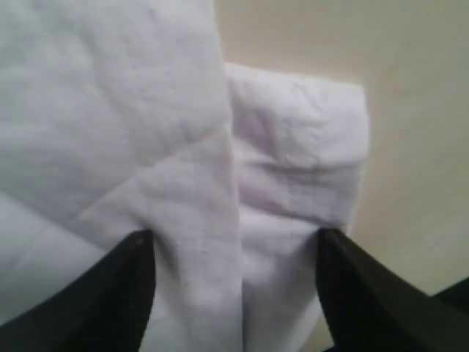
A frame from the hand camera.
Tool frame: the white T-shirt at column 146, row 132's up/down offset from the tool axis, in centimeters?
up: 4.4 cm
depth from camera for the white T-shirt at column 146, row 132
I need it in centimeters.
9.9 cm
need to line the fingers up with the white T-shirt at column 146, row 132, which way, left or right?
left
